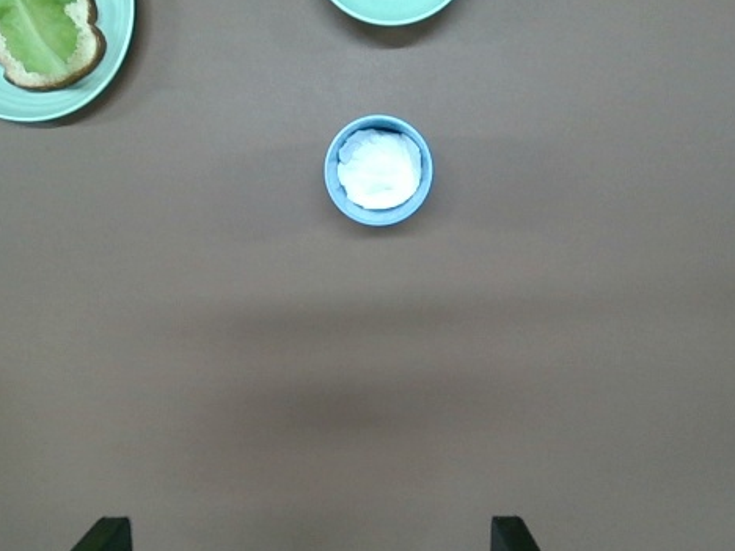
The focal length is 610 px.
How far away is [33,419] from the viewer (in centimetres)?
59.0

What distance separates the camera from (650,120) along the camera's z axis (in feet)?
1.753

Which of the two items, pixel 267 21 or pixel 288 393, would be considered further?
pixel 288 393

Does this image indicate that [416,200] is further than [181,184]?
No

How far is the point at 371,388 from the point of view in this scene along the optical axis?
58.1 cm

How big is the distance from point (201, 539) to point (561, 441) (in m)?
0.378

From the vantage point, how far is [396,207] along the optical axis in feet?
1.634

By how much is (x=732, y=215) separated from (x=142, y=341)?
553 mm

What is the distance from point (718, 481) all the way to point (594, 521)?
0.415ft

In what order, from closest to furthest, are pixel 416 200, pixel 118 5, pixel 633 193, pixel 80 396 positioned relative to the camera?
pixel 416 200 < pixel 118 5 < pixel 633 193 < pixel 80 396

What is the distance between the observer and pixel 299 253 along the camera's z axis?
1.830ft

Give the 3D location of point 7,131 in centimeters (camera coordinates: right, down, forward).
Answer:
(-32.3, -12.9, 53.9)

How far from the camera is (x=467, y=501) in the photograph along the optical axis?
602 mm

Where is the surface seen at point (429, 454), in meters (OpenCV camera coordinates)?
(0.061, 0.176, 0.593)

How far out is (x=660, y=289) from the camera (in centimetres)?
56.2

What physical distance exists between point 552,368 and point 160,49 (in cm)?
45.5

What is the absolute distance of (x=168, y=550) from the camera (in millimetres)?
616

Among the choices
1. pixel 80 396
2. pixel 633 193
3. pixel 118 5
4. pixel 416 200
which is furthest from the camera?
pixel 80 396

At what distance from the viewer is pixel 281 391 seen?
1.912 ft

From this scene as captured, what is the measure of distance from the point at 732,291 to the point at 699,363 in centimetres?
7.3

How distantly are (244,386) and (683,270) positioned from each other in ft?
1.386

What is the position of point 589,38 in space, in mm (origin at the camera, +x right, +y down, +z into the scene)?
(187, -199, 523)

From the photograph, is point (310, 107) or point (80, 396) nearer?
point (310, 107)
